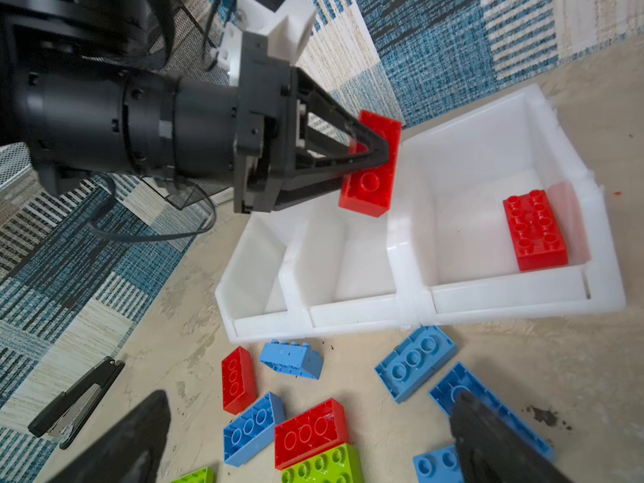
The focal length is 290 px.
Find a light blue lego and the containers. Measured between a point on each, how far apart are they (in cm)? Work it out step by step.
Light blue lego: pixel (467, 376), depth ≈ 20.6 cm
Containers: pixel (506, 296), depth ≈ 20.0 cm
Difference in the image plane ≈ 5.9 cm
Depth difference = 20.6 − 20.0 = 0.6 cm
Straight-line distance = √(difference in the image plane² + depth difference²) = √(5.9² + 0.6²) = 5.9 cm
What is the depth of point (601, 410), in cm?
17.0
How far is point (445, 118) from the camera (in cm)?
44.2
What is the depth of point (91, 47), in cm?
14.4
